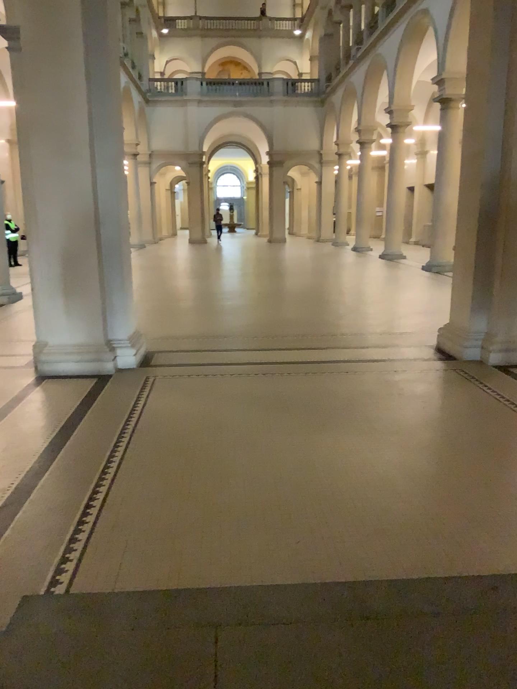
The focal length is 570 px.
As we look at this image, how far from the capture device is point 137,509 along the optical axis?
296 centimetres

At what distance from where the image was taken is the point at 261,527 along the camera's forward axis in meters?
2.78

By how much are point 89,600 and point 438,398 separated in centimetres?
320

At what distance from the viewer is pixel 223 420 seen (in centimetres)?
422

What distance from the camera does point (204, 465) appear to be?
3.47m

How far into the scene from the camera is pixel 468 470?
3344 mm

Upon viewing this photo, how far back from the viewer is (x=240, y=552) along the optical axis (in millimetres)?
2590

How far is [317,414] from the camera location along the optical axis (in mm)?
4316

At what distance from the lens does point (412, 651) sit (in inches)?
79.1

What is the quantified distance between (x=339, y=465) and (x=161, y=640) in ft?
5.42

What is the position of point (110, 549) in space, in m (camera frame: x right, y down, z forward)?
(-0.67, 0.97, 2.61)

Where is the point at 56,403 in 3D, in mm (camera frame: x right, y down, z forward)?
(-1603, 533, 4566)

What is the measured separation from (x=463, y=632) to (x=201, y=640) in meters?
0.95

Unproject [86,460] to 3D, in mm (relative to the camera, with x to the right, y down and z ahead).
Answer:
(-1057, 762, 3533)

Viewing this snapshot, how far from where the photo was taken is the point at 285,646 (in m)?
2.03

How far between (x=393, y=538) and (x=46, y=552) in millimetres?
1593

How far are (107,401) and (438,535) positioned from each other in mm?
2860
